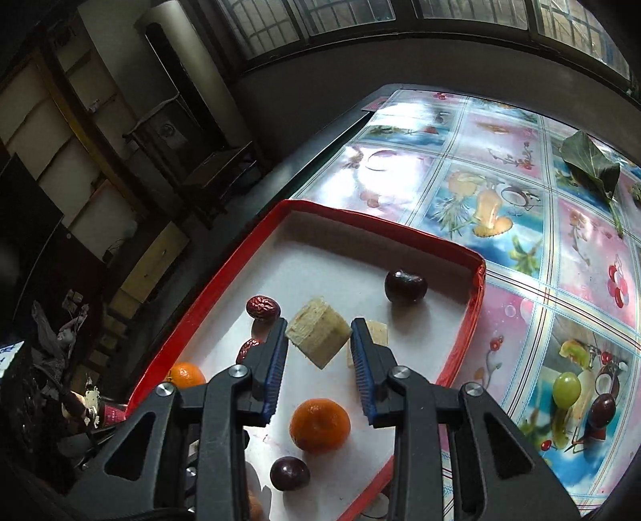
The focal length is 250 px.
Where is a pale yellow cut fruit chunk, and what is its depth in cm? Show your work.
Pixel: (319, 332)
Endpoints: (298, 312), (338, 350)
Size in the image = sqrt((338 - 298)^2 + (350 - 312)^2) = 55 px
True size: about 2.7 cm
Depth = focal length * true size / size in the image = 250 * 2.7 / 55 = 12.3 cm
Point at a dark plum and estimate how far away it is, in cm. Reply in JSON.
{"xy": [290, 474], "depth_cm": 10.6}
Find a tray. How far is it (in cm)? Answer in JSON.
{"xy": [308, 250], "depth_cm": 23.5}
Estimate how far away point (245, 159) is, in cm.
126.7
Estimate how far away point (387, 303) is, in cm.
17.9
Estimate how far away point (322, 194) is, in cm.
28.7
